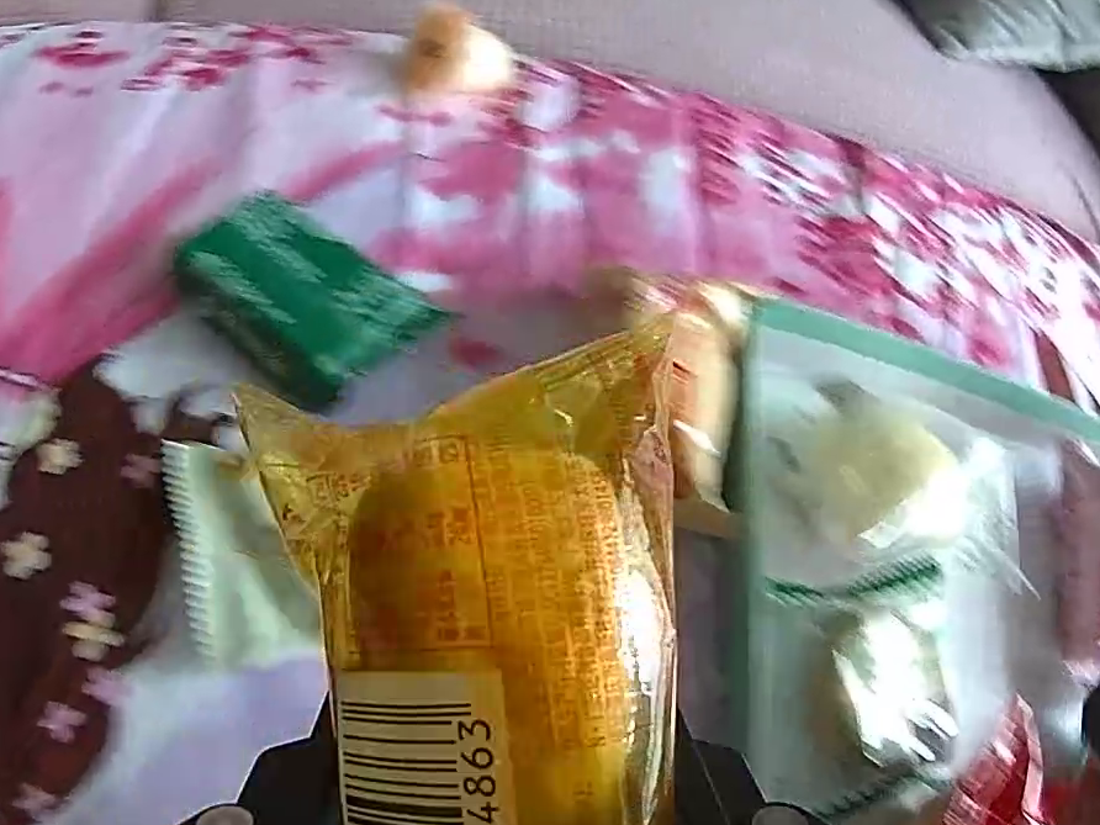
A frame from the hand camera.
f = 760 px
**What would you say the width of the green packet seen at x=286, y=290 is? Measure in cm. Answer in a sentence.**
The green packet seen at x=286, y=290 has a width of 4.7 centimetres.

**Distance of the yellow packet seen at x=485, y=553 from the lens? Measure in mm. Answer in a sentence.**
The distance from the camera to the yellow packet seen at x=485, y=553 is 76 millimetres.

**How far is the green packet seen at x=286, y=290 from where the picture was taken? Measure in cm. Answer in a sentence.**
The depth of the green packet seen at x=286, y=290 is 21.3 centimetres.

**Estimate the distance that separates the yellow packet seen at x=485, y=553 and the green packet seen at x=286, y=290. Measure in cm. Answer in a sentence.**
The green packet seen at x=286, y=290 lies at a distance from the yellow packet seen at x=485, y=553 of about 16.2 centimetres.

